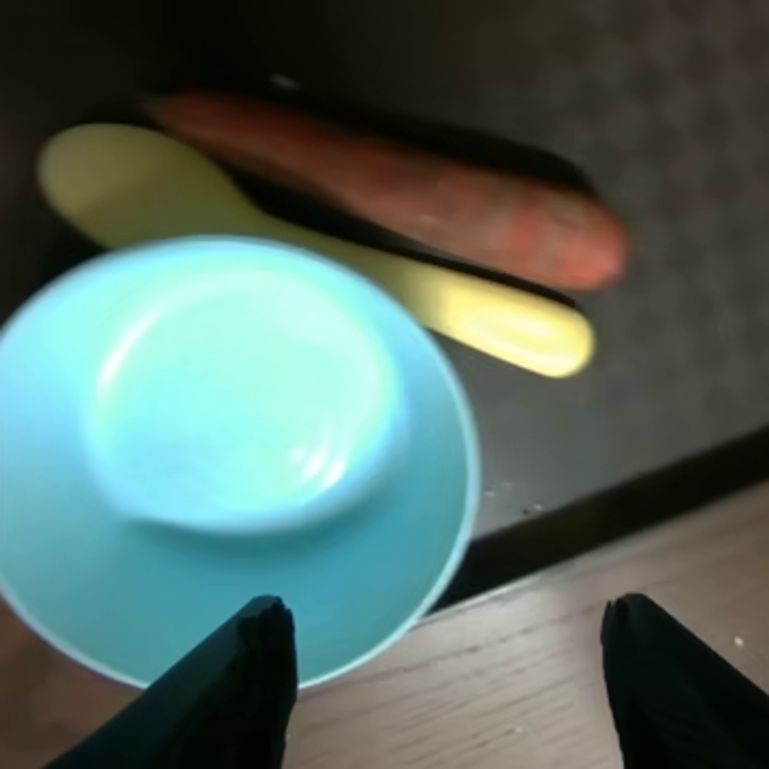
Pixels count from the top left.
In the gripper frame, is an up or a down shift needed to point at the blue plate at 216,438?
Down
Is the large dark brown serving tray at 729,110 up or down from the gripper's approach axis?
Up
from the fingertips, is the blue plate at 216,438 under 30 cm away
Yes
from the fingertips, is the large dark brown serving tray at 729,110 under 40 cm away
Yes
